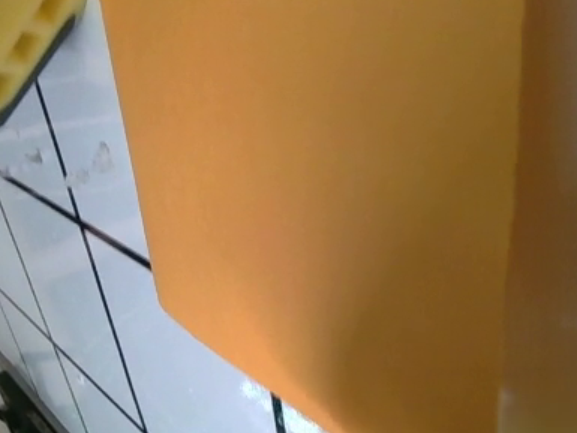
**What's the camera depth reading for point column 330, row 45? I need it in inches.**
About 3.3 inches

**Which has more distance from the camera: point column 499, row 131 or point column 221, row 405?**
Point column 221, row 405

**Measure point column 288, row 415 to point column 345, row 125, straight line. I need it in inches.**
About 3.3 inches

